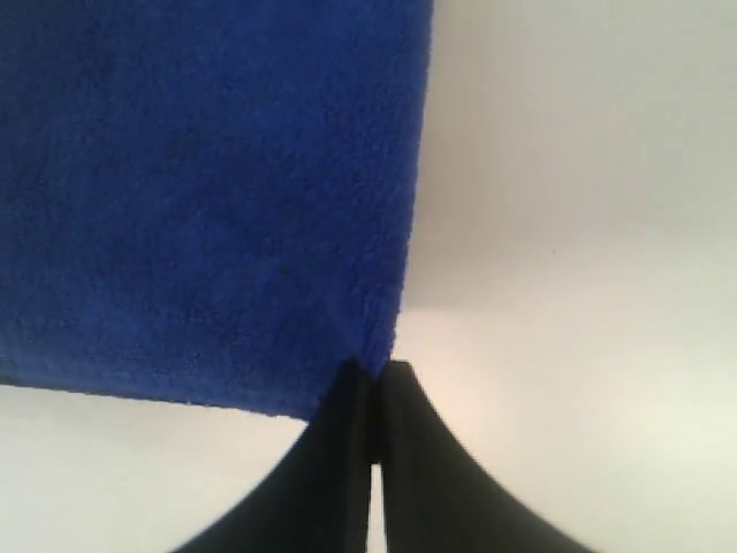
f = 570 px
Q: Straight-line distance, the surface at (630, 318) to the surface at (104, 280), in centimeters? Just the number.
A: 14.6
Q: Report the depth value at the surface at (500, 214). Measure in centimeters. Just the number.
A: 15.8
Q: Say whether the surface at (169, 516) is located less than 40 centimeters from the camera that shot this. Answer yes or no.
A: Yes
